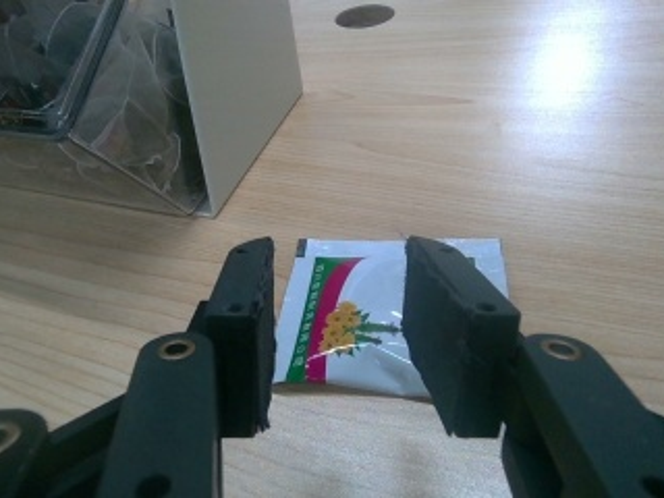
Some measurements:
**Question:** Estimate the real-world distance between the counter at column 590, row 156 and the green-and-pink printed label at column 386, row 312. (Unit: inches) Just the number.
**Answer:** 5.4

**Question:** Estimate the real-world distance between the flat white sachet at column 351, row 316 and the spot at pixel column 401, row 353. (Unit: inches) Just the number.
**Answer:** 0.9

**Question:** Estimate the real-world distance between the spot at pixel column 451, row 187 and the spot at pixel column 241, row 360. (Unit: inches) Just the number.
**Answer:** 6.7

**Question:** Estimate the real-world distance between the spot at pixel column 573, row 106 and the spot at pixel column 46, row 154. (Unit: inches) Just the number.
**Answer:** 10.4

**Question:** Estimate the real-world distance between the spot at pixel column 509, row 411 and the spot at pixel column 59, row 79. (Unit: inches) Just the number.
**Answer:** 9.1

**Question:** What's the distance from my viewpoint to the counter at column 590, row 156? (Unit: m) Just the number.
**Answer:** 0.224

